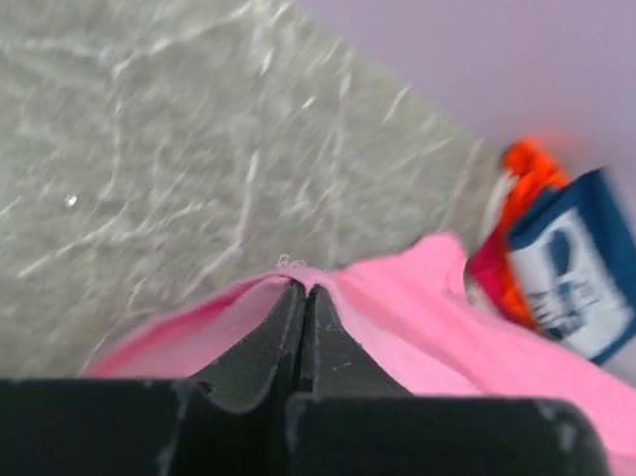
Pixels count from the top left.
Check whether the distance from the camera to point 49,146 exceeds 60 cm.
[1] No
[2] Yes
[1]
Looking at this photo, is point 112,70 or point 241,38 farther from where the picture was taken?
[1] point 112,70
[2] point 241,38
[2]
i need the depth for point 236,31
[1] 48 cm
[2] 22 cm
[1]
